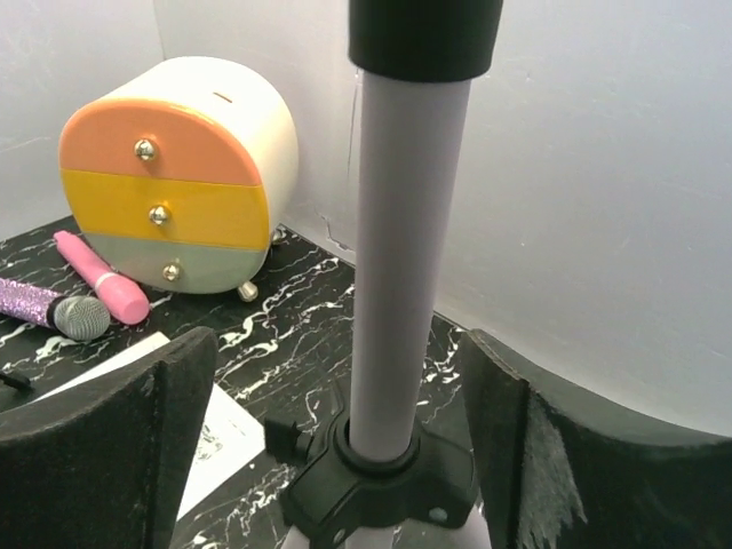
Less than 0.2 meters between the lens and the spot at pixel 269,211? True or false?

False

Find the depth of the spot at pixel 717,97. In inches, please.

About 14.8 inches

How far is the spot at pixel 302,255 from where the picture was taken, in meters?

About 0.709 meters

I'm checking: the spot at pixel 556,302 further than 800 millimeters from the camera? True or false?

False

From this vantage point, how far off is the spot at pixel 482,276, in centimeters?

About 58.6 centimeters

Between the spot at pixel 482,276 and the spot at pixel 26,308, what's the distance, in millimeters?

About 526 millimeters

